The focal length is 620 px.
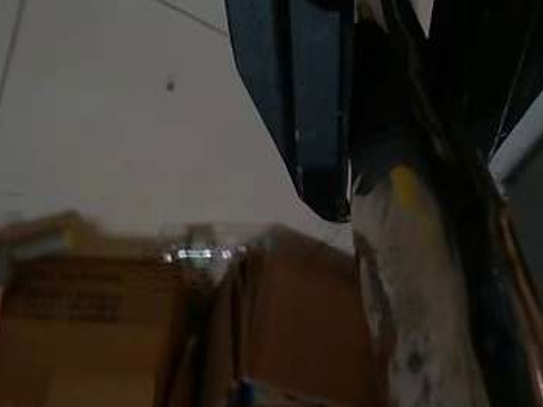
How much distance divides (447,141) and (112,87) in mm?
915

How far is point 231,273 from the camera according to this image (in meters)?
1.128

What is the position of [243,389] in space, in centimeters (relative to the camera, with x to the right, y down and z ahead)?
(-4.6, 29.7, 95.9)

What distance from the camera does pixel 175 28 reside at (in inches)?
34.63

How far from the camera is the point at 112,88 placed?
3.059 ft

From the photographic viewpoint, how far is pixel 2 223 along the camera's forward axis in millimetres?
1094

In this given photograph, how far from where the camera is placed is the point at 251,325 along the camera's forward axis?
0.971m

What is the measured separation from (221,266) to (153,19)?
454mm

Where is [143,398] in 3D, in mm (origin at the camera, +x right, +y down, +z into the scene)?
(-198, 300, 931)

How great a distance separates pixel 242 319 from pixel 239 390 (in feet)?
0.385

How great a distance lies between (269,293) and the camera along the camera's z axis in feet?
3.306

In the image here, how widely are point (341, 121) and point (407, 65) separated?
0.42 inches

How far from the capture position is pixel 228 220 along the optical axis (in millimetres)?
1087

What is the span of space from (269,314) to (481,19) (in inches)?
36.93

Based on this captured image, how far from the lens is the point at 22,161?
1.011m

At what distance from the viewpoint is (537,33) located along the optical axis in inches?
2.74

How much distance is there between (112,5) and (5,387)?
1.885 ft

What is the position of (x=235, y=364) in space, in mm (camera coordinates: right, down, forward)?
(-57, 255, 954)

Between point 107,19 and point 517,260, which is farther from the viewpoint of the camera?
point 107,19
